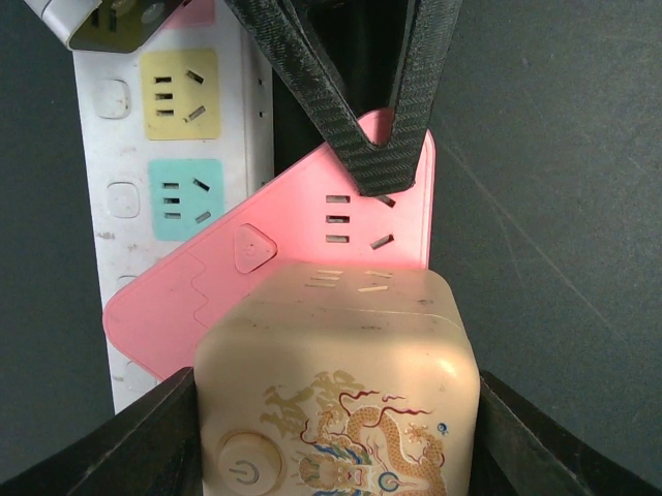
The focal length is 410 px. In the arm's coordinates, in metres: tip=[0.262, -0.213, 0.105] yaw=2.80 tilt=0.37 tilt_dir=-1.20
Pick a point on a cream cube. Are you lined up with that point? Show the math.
Cream cube: pixel (336, 382)
Where the gripper would land: (334, 391)
Gap right in the picture: about 0.005 m
Gap up in the picture: about 0.012 m
Picture right, in the arm's axes = (cos(yaw), sin(yaw)) = (cos(2.80), sin(2.80)) = (-0.942, 0.335)
Picture up, in the arm's axes = (-sin(yaw), cos(yaw)) = (-0.335, -0.942)
Move = gap right * picture right + gap up * picture up = 0.005 * (-0.942, 0.335) + 0.012 * (-0.335, -0.942) = (-0.009, -0.010) m
New position = tip + move = (0.262, -0.213) + (-0.009, -0.010) = (0.253, -0.223) m
Distance to move = sqrt((-0.009)^2 + (-0.010)^2) = 0.013 m
Lined up (within 0.02 m)? 0.013 < 0.02, so yes
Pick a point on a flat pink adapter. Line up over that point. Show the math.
Flat pink adapter: pixel (300, 257)
Where the gripper would land: (334, 391)
Gap right in the picture: about -0.020 m
Gap up in the picture: about 0.025 m
Picture right, in the arm's axes = (cos(yaw), sin(yaw)) = (cos(2.80), sin(2.80)) = (-0.942, 0.335)
Picture up, in the arm's axes = (-sin(yaw), cos(yaw)) = (-0.335, -0.942)
Move = gap right * picture right + gap up * picture up = -0.020 * (-0.942, 0.335) + 0.025 * (-0.335, -0.942) = (0.010, -0.030) m
New position = tip + move = (0.262, -0.213) + (0.010, -0.030) = (0.272, -0.243) m
Distance to move = sqrt(0.010^2 + (-0.030)^2) = 0.032 m
Lined up to begin with (within 0.02 m)? 0.032 >= 0.02, so no
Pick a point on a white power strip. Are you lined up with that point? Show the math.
White power strip: pixel (103, 196)
Where the gripper would land: (334, 391)
Gap right in the picture: about -0.119 m
Gap up in the picture: about 0.043 m
Picture right, in the arm's axes = (cos(yaw), sin(yaw)) = (cos(2.80), sin(2.80)) = (-0.942, 0.335)
Picture up, in the arm's axes = (-sin(yaw), cos(yaw)) = (-0.335, -0.942)
Move = gap right * picture right + gap up * picture up = -0.119 * (-0.942, 0.335) + 0.043 * (-0.335, -0.942) = (0.098, -0.080) m
New position = tip + move = (0.262, -0.213) + (0.098, -0.080) = (0.360, -0.293) m
Distance to move = sqrt(0.098^2 + (-0.080)^2) = 0.127 m
Lined up (within 0.02 m)? 0.127 >= 0.02, so no
